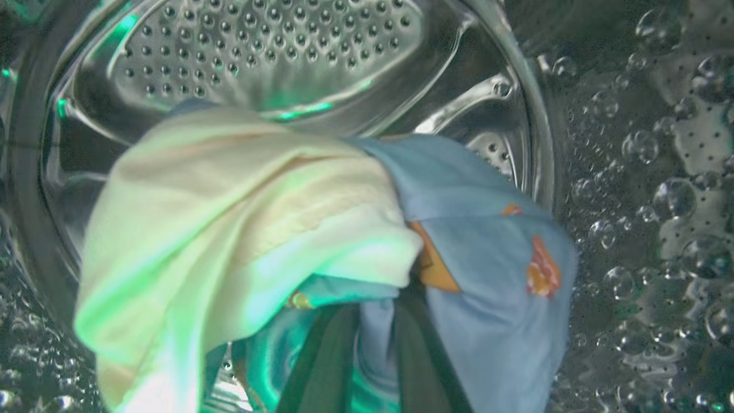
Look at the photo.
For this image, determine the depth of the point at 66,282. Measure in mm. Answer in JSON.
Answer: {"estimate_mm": 236}
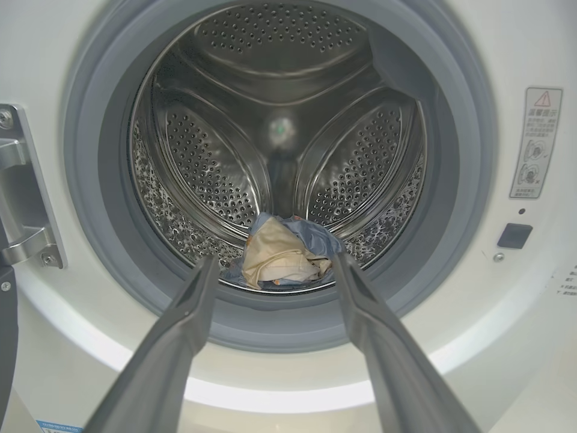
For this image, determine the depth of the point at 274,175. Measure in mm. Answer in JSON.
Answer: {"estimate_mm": 575}
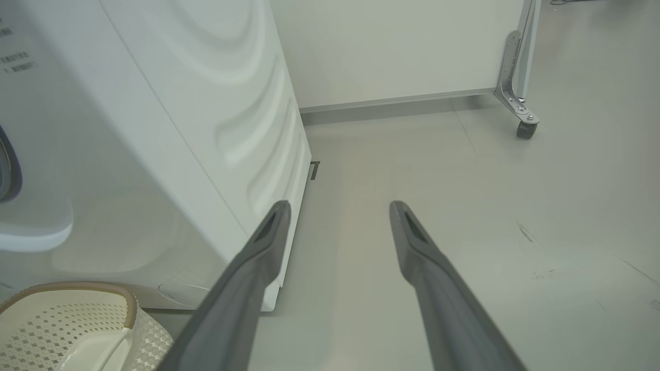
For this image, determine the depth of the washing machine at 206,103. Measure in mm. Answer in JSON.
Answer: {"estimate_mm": 279}
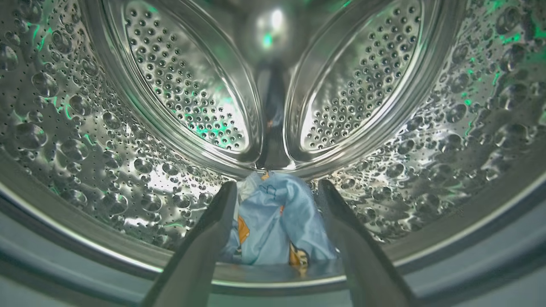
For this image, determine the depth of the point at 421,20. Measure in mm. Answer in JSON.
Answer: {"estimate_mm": 255}
